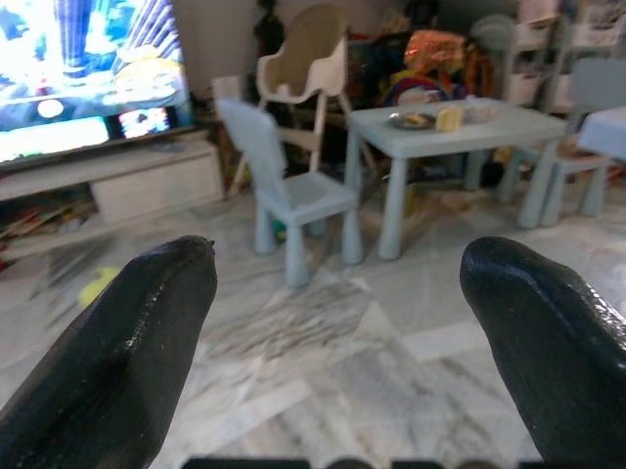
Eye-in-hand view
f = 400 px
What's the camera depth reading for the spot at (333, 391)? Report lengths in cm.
103.6
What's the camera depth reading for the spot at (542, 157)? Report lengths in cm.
153.9
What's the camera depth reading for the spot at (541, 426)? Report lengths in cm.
7.8
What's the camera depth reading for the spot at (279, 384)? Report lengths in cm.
106.2
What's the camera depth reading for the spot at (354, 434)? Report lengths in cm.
93.7
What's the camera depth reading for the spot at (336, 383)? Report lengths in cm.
105.6
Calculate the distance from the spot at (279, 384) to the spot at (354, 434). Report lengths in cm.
23.6
